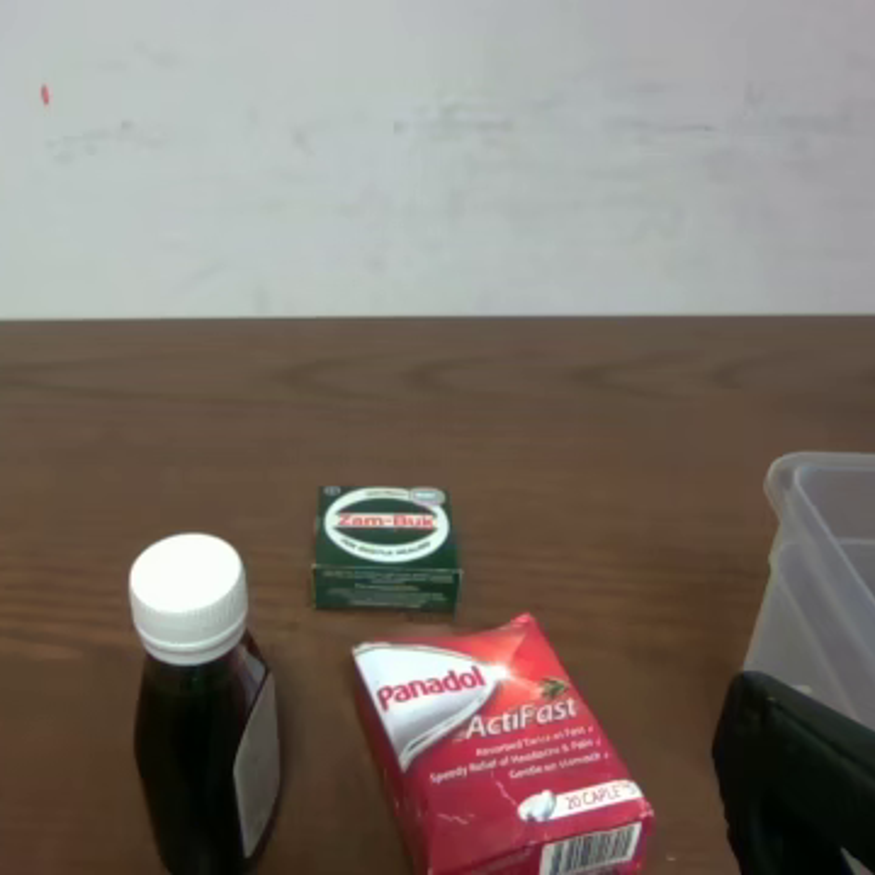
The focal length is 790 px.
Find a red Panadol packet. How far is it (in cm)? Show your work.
Location: (518, 800)
Opposite edges: (384, 778), (606, 738)
Apparent size = √((606 - 384)² + (778 - 738)²) = 226 px
True size ≈ 7.0 cm
Depth = focal length · true size / apparent size = 790 · 7.0 / 226 = 24.5 cm
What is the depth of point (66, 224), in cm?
59.0
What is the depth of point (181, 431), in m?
0.478
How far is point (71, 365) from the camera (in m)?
0.561
